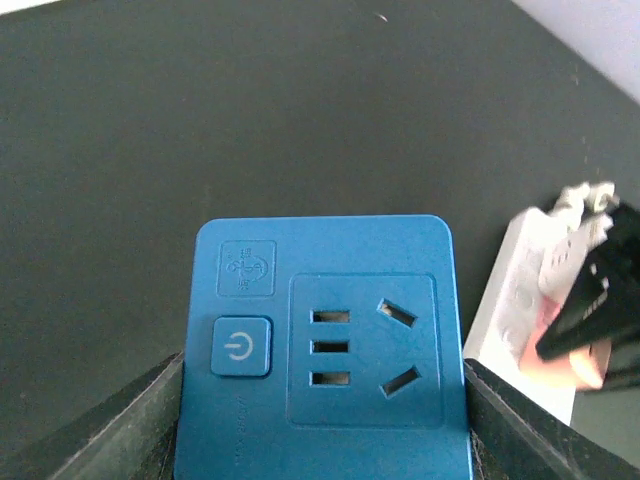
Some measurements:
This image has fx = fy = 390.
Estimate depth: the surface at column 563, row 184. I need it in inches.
17.6 in
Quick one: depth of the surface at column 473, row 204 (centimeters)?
37.9 cm
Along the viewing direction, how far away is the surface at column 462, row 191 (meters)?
0.382 m
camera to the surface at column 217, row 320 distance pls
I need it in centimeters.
8.3 cm
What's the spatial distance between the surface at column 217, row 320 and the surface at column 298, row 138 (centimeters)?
28.0 cm
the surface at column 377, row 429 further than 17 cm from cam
no
